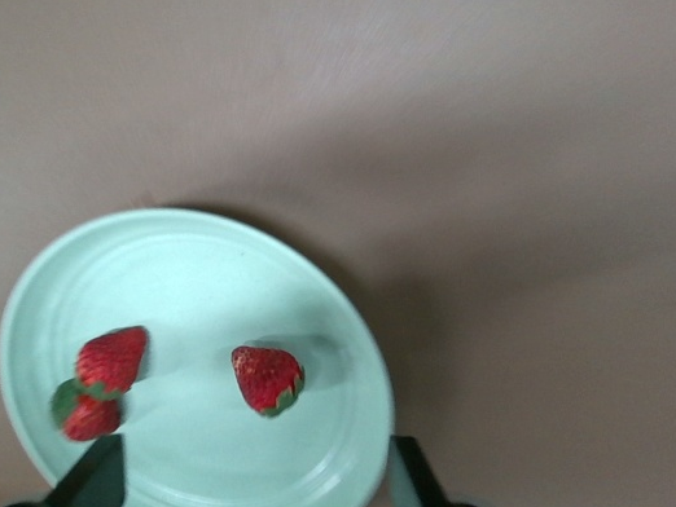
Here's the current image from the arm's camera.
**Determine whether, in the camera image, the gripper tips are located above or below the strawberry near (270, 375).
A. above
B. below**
B.

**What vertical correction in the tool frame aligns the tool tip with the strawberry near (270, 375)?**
0.2 inches up

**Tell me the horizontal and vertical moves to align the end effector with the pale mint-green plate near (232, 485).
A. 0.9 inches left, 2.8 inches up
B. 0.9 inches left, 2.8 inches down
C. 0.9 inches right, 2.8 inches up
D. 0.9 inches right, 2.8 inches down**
B.

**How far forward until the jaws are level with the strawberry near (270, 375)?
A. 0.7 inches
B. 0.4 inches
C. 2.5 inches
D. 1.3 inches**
C.

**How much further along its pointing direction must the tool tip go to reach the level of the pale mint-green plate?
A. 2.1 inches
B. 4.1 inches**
B.

